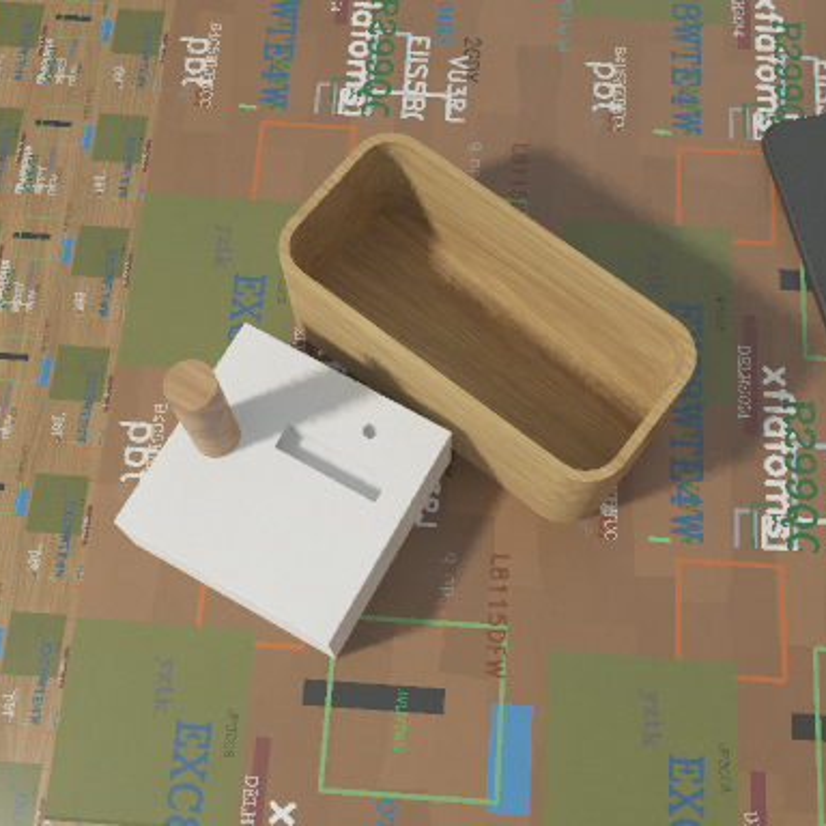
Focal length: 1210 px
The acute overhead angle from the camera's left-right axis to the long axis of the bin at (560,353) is 38°.
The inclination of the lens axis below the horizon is 71°.
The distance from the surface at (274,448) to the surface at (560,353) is 6 inches.
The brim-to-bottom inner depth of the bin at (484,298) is 3 inches.
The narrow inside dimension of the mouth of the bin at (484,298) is 3 inches.
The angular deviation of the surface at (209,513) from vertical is 90°.
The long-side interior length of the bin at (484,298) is 7 inches.
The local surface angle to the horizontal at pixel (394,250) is 0°.
